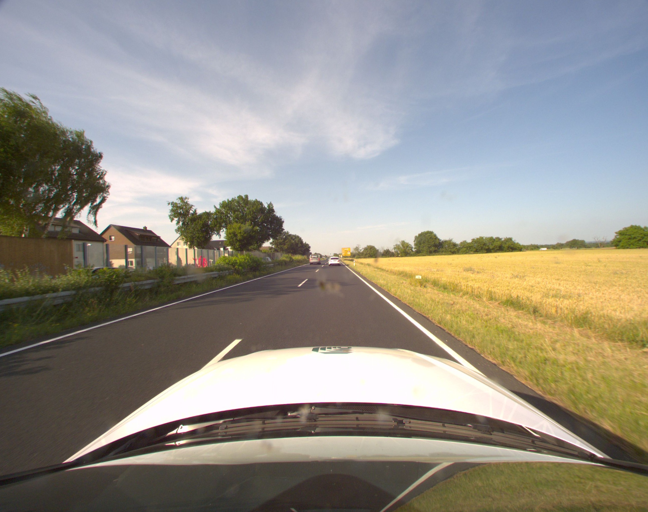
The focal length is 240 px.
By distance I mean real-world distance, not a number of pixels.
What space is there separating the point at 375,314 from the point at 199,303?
5817 millimetres

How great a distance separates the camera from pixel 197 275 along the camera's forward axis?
12.5 metres

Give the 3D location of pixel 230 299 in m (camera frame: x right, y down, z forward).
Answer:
(-3.56, 1.63, 8.83)

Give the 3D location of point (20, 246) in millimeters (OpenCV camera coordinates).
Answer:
(-19125, -498, 15034)

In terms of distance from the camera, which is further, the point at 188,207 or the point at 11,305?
the point at 188,207

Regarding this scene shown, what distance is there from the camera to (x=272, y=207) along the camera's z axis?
74.5 m

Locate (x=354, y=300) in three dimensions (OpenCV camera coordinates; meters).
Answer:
(0.90, 1.56, 8.32)

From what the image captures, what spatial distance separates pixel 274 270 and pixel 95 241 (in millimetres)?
38344

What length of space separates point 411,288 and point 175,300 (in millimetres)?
9611

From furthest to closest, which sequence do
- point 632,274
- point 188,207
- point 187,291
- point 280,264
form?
1. point 188,207
2. point 280,264
3. point 632,274
4. point 187,291

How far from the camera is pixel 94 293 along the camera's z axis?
6973mm

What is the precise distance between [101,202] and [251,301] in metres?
24.7

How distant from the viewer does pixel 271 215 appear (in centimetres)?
7582

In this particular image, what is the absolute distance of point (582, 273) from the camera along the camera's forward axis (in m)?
17.9

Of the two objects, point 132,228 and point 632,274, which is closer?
point 632,274

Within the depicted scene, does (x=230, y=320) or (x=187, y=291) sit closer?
(x=230, y=320)

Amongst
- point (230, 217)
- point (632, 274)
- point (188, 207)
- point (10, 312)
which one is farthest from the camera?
point (230, 217)

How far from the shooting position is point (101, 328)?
5444 millimetres

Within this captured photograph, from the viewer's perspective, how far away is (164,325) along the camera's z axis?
559 centimetres

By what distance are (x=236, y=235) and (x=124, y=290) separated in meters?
55.7

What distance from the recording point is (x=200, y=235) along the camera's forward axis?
43909 millimetres

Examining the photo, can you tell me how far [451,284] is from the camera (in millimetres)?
14859

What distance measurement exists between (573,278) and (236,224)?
205 feet
